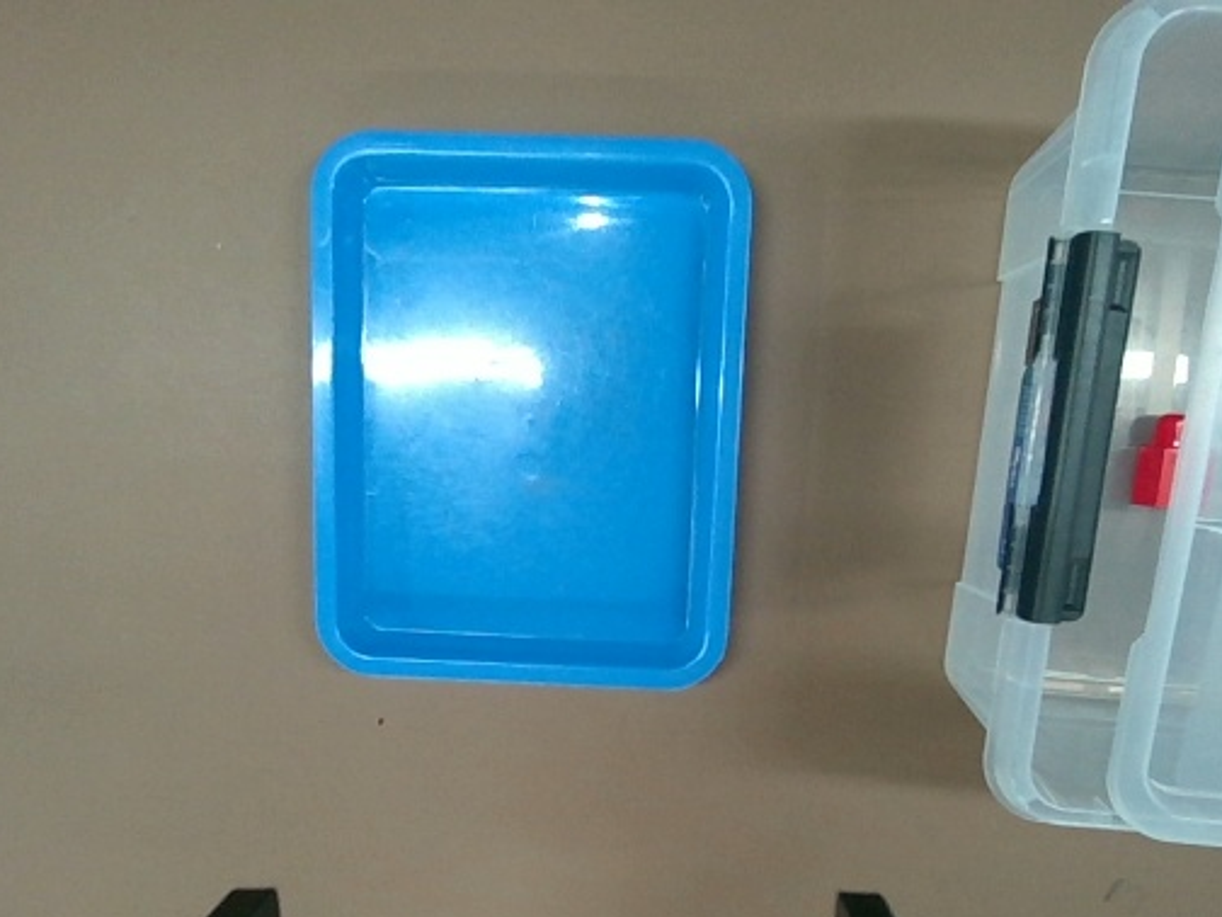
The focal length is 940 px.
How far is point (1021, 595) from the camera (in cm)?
44.9
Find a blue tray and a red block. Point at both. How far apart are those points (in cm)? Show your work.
Blue tray: at (330, 416), depth: about 58.6 cm
Red block: at (1152, 457), depth: about 58.1 cm
Offset across the image: about 51.3 cm
Depth offset = 58.6 - 58.1 = 0.5 cm
Distance = sqrt(offset across the image^2 + depth offset^2) = sqrt(51.3^2 + 0.5^2) = 51.3 cm
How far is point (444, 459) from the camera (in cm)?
60.9
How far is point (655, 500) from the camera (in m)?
0.610
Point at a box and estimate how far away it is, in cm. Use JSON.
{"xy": [997, 702], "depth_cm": 46.8}
